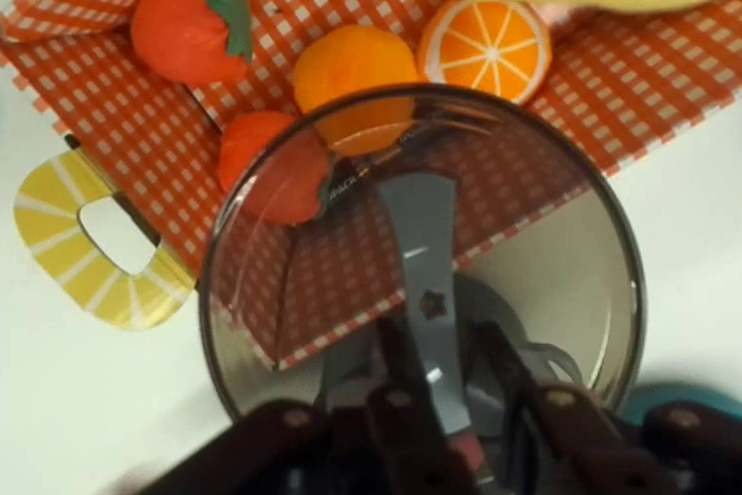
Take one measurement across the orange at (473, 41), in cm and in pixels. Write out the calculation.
Physical size ≈ 5.3 cm
Edges: (426, 29), (551, 61)
Size in pixels = √((551 - 426)² + (61 - 29)²) = 129 px
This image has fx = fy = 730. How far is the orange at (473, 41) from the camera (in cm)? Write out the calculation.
Distance from the camera = focal length · physical size / size in pixels = 730 · 5.3 / 129 = 30.0 cm
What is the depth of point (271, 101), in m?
0.346
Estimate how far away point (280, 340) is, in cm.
19.0
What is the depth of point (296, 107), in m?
0.345
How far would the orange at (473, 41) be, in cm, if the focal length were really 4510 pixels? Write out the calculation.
Distance from the camera = focal length · physical size / size in pixels = 4510 · 5.3 / 129 = 185.3 cm
